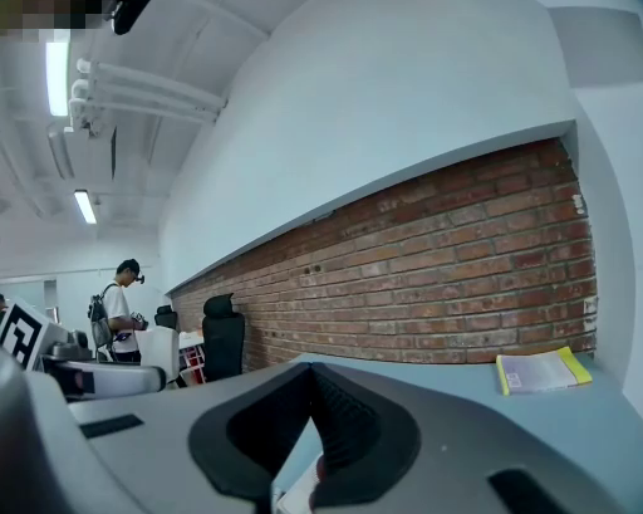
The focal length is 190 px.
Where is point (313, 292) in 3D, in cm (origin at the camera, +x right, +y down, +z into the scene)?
(-4.0, 17.5, 92.6)

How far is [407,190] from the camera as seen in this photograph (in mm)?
647

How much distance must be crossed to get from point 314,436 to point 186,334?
81.33 inches

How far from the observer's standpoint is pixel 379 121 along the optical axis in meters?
0.561

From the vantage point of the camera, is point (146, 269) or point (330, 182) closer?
point (330, 182)

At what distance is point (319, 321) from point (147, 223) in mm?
5013

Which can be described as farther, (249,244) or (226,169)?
(226,169)

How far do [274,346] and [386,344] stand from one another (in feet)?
2.470

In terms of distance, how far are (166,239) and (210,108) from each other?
2.643m

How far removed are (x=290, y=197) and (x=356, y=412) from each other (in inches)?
33.26

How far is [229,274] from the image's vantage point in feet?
4.918

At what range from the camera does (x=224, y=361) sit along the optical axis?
1.100 m

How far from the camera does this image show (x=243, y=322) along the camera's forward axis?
1.131 meters

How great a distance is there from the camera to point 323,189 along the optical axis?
71.1cm

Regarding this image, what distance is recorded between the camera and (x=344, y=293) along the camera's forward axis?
2.679 feet

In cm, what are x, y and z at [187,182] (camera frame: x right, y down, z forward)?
(-161.1, -93.0, 195.4)

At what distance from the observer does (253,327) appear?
4.207 feet

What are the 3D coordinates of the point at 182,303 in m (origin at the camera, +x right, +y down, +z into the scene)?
(-2.368, 0.759, 2.722)

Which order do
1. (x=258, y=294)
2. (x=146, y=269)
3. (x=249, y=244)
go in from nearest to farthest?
1. (x=249, y=244)
2. (x=258, y=294)
3. (x=146, y=269)

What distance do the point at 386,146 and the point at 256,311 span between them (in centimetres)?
120.2

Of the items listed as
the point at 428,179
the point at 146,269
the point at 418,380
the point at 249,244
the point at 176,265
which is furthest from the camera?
the point at 146,269

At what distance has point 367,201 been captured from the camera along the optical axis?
74.7cm

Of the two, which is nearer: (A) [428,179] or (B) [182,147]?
(A) [428,179]
